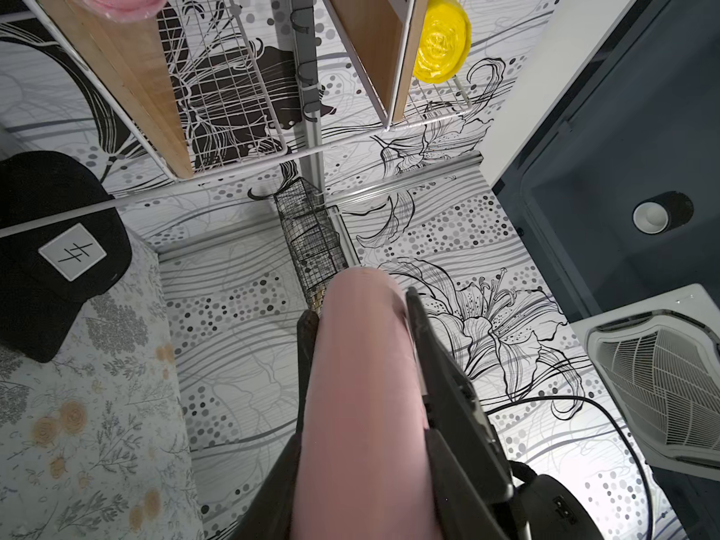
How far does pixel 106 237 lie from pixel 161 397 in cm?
32.6

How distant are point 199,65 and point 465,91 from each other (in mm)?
548

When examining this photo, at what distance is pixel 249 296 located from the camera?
2.590 ft

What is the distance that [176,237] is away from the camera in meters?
0.751

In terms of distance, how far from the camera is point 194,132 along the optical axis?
53.2 cm

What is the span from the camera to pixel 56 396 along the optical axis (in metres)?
0.353

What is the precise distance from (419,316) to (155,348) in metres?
0.644

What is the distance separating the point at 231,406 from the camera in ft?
2.310

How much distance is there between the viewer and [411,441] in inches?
3.24

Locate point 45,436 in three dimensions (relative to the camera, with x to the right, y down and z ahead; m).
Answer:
(-0.339, 0.168, 0.325)

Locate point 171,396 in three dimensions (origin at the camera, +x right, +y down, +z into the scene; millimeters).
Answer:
(-379, 239, 610)

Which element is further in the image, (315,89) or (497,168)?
(497,168)

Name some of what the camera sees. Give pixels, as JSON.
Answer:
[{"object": "roll", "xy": [362, 398]}]

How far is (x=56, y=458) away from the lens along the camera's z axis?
0.331 meters

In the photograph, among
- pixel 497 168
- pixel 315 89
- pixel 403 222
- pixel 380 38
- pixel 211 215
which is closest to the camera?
pixel 380 38

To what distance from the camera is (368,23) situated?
23.0 centimetres

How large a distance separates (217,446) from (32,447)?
417mm

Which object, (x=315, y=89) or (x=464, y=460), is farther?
(x=315, y=89)
